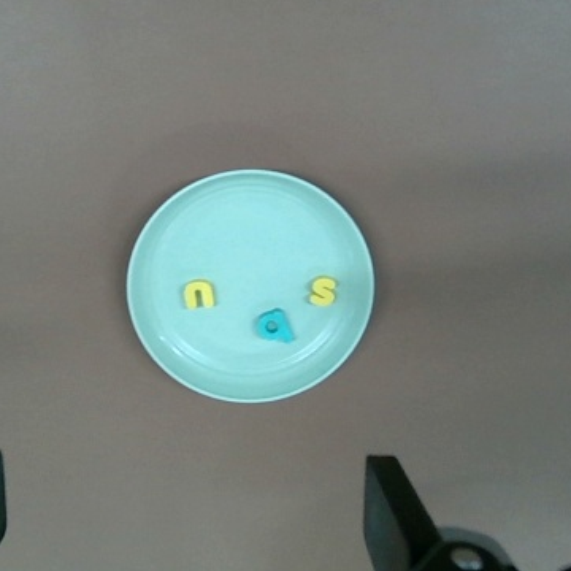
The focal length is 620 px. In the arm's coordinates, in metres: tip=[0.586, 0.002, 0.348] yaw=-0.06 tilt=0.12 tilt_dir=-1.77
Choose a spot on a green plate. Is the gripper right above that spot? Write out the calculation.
Green plate: at (245, 226)
Where the gripper would land: (219, 219)
Offset right in the picture ≈ 0.020 m
Offset up in the picture ≈ -0.006 m
Picture right, in the arm's axes = (cos(yaw), sin(yaw)) = (cos(-0.06), sin(-0.06)) = (0.998, -0.060)
Picture up, in the arm's axes = (-sin(yaw), cos(yaw)) = (0.060, 0.998)
Move = offset right * picture right + offset up * picture up = 0.020 * (0.998, -0.060) + (-0.006) * (0.060, 0.998) = (0.020, -0.007) m
Goal = tip + move = (0.586, 0.002) + (0.020, -0.007) = (0.606, -0.005) m
Distance to move = sqrt(0.020^2 + (-0.007)^2) = 0.021 m
Lined up (within 0.02 m)? 0.021 >= 0.02, so no
